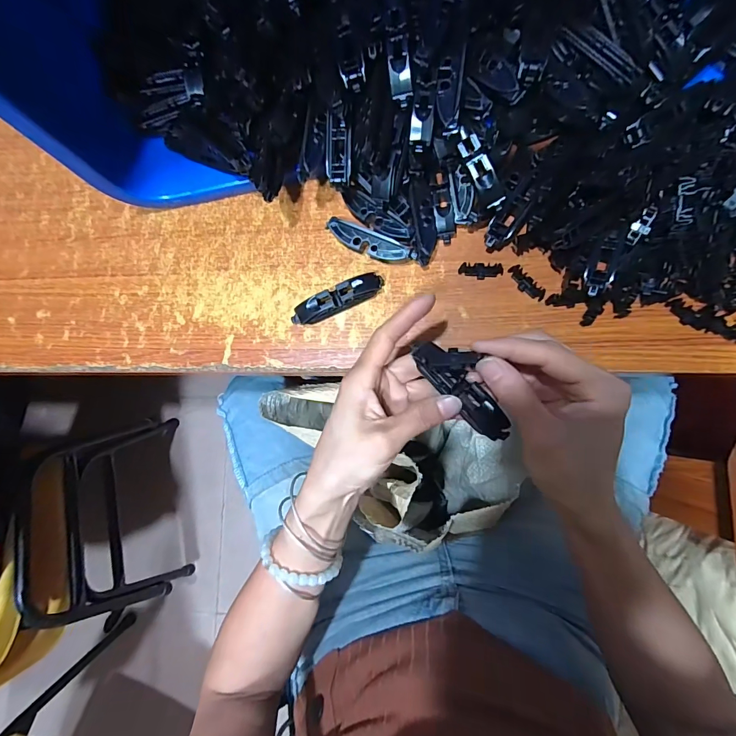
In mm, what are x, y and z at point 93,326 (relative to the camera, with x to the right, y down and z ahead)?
(-254, -38, 357)

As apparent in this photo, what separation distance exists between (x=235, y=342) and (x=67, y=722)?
44.19 inches

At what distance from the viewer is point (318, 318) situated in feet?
1.08

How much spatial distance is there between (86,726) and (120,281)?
43.67 inches

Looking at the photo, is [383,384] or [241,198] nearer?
[383,384]

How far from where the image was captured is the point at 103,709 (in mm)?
883

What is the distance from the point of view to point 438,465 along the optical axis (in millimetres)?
640

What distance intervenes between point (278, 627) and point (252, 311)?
251 mm

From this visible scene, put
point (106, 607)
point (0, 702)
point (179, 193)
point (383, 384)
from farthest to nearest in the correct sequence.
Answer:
point (0, 702)
point (106, 607)
point (179, 193)
point (383, 384)

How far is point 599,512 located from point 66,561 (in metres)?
0.77

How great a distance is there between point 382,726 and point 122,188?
459 millimetres

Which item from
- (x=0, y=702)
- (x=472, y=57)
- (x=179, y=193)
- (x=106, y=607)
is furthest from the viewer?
(x=0, y=702)

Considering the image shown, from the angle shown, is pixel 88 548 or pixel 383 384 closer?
pixel 383 384

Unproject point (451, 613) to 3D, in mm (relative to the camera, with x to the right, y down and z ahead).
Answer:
(74, 216, 340)

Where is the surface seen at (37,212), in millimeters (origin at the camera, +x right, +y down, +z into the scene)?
(-326, -154, 380)

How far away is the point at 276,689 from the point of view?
30.2cm

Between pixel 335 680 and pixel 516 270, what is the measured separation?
376 mm

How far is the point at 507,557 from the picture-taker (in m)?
0.41

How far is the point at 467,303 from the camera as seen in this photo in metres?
0.33

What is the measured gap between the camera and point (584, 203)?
0.986 ft

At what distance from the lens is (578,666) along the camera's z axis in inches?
12.06

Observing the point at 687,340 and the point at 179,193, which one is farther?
the point at 179,193

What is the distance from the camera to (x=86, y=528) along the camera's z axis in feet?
2.14
